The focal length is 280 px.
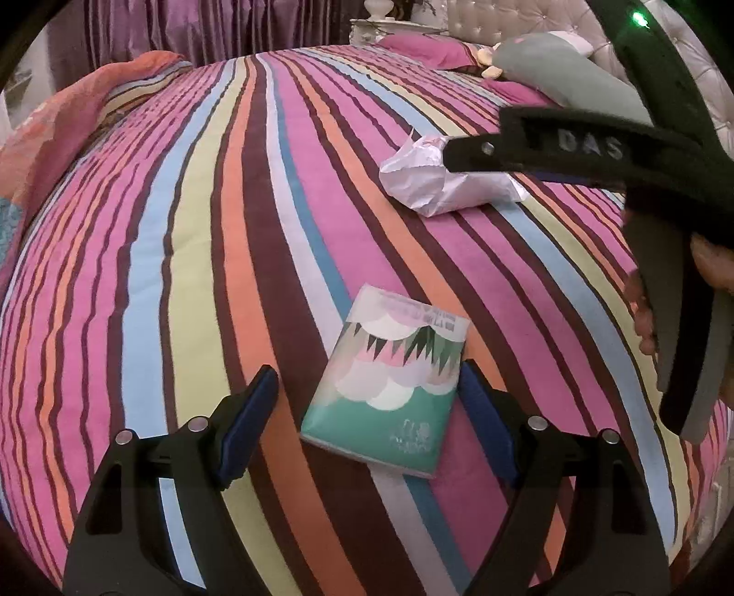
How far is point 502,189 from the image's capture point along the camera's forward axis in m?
0.18

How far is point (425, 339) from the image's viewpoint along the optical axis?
0.357ft

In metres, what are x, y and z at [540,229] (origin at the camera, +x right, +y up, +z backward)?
(0.138, 0.055, -0.190)

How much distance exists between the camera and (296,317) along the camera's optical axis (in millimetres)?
134

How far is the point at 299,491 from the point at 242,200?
0.18 metres

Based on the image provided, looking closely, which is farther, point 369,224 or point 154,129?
point 154,129

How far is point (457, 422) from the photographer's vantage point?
0.11m

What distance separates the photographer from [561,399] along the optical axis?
11.7 cm

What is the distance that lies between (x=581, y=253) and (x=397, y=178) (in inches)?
6.42

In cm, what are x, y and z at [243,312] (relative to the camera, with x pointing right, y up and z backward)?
(-6.2, -0.7, -13.3)

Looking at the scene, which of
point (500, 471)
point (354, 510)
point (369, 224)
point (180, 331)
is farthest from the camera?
point (369, 224)

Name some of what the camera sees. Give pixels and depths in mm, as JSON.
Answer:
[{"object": "striped bedspread", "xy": [207, 275], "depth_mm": 143}]

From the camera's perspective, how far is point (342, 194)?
187 mm

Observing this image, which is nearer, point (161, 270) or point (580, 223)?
point (161, 270)

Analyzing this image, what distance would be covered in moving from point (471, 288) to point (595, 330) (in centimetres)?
9.7

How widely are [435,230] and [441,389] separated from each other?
0.357 ft

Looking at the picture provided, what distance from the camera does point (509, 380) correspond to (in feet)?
0.40

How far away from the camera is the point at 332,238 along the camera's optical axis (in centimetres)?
16.3
